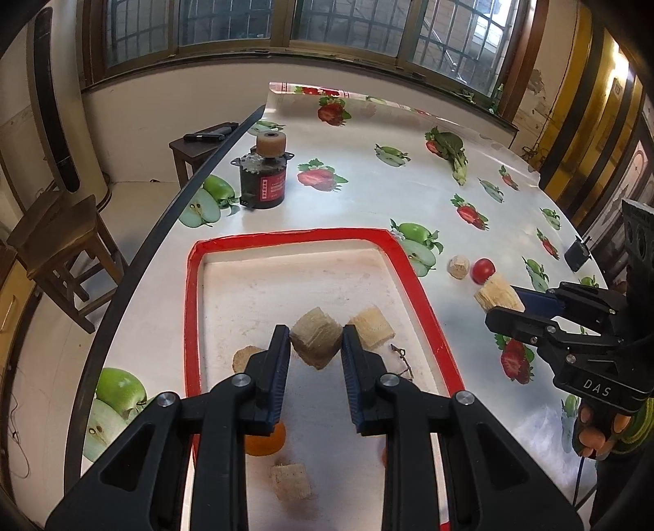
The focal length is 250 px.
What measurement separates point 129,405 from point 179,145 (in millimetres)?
1162

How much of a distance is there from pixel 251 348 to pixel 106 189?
6.614 feet

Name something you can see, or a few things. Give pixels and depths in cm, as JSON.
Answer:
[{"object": "beige roller", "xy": [271, 144], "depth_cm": 24.8}, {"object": "beige sugarcane chunk", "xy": [315, 341], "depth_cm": 10.8}, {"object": "tablecloth", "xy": [368, 196], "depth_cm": 35.2}, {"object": "red-rimmed tray", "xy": [189, 310], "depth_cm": 18.3}]

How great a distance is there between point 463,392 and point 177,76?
5.284 ft

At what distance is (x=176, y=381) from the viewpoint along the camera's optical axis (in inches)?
6.54

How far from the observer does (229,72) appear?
95.5 cm

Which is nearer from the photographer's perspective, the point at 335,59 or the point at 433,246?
the point at 433,246

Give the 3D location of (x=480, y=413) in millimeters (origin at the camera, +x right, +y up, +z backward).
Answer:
(52, -45, -55)

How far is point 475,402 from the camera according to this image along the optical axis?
0.199ft

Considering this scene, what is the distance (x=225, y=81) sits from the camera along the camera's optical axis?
0.997 meters

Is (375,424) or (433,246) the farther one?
(433,246)

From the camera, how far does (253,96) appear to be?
107.6 cm

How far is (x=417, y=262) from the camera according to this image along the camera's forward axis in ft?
0.939

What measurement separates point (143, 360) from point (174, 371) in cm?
3.0

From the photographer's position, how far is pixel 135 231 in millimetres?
1224

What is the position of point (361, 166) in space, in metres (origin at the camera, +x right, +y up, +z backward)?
(0.082, 0.176, -0.408)

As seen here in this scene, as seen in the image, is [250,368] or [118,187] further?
[118,187]

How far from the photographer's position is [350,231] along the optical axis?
0.849ft
